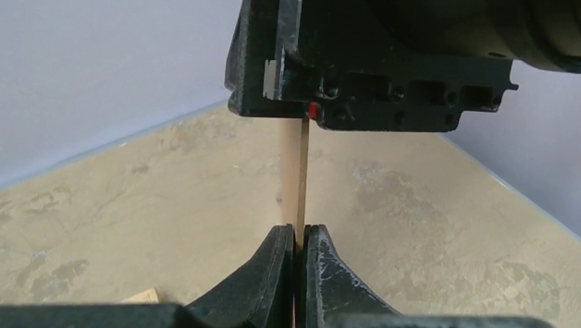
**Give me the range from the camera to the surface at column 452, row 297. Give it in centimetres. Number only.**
41.7

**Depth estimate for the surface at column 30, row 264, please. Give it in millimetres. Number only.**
484

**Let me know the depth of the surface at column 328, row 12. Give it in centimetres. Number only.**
8.5

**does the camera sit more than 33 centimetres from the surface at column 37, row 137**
Yep.

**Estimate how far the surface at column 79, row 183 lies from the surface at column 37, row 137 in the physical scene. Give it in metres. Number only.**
0.093

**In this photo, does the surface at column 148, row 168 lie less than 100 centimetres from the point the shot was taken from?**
Yep.

